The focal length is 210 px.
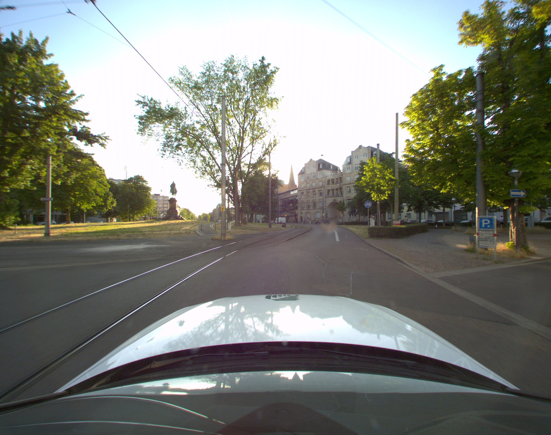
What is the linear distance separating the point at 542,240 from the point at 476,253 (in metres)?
10.1

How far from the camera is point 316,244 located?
44.7 ft

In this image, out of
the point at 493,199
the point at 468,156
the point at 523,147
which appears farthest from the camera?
the point at 468,156

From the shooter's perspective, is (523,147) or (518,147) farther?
(518,147)

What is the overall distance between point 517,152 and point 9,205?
39.9 meters

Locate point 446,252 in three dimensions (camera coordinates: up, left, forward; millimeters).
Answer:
(-1687, -7857, 9682)

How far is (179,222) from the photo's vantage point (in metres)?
46.9

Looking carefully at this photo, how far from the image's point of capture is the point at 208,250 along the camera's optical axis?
10.9 m

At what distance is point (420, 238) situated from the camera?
617 inches

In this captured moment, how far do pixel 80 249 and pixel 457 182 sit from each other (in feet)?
65.1

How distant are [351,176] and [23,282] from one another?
73088 mm

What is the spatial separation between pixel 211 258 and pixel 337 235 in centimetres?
1500

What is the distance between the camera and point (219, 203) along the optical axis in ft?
52.2

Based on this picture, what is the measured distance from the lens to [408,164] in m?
13.4

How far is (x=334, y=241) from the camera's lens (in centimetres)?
1590

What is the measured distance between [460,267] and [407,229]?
11598 mm

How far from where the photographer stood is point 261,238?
17348 mm

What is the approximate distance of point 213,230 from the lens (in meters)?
24.7

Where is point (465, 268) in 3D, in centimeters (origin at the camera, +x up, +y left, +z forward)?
(-167, -610, 675)

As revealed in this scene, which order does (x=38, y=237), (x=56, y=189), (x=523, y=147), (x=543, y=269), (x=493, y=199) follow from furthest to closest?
(x=56, y=189)
(x=38, y=237)
(x=493, y=199)
(x=523, y=147)
(x=543, y=269)

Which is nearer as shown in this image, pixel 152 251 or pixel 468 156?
pixel 152 251

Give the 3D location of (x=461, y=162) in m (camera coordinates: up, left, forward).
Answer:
(2.68, -9.14, 10.33)

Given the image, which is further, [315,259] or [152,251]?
[152,251]
